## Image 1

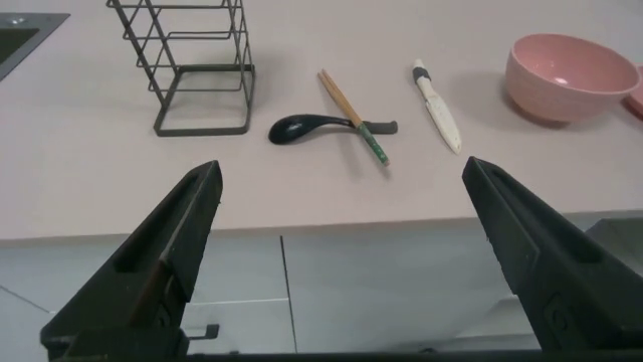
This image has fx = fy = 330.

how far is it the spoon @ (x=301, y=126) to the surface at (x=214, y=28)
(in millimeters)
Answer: 346mm
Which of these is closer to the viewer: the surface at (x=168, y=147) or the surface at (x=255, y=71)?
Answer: The surface at (x=168, y=147)
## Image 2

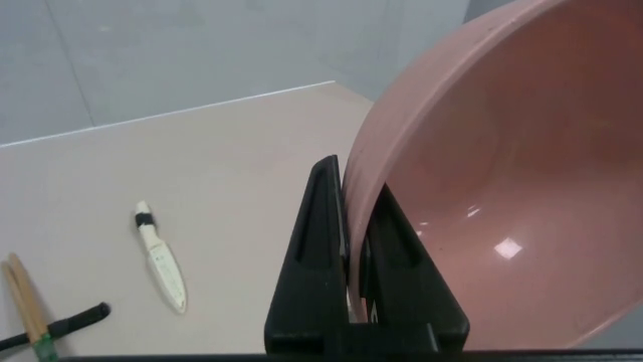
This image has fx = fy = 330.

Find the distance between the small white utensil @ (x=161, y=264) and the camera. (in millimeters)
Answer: 403mm
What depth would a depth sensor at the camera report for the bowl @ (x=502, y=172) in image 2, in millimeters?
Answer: 151mm
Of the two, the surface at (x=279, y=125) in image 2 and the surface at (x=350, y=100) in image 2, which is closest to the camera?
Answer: The surface at (x=279, y=125) in image 2
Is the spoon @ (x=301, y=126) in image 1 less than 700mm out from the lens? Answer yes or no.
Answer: Yes
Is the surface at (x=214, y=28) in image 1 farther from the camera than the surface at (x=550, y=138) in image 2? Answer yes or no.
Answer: Yes
